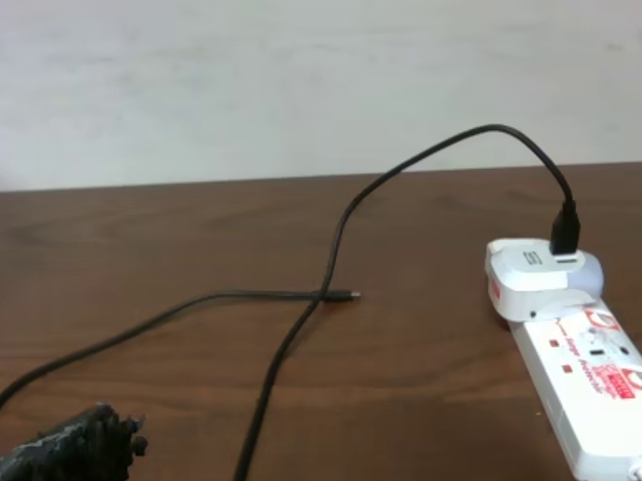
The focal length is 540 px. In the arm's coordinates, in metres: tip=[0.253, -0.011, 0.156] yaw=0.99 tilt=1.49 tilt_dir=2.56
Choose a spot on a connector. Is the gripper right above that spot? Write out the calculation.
Connector: pixel (565, 225)
Spot straight below the gripper: below the picture
Offset right in the picture ≈ 0.112 m
Offset up in the picture ≈ 0.245 m
Picture right, in the arm's axes = (cos(yaw), sin(yaw)) = (cos(0.99), sin(0.99)) = (0.549, 0.836)
Picture up, in the arm's axes = (-sin(yaw), cos(yaw)) = (-0.836, 0.549)
Move = offset right × picture right + offset up × picture up = 0.112 × (0.549, 0.836) + 0.245 × (-0.836, 0.549) = (-0.143, 0.228) m
Goal = tip + move = (0.253, -0.011) + (-0.143, 0.228) = (0.110, 0.217) m
Distance to move = √((-0.143)² + 0.228²) = 0.269 m
Lined up (within 0.02 m)? 0.269 ≥ 0.02, so no
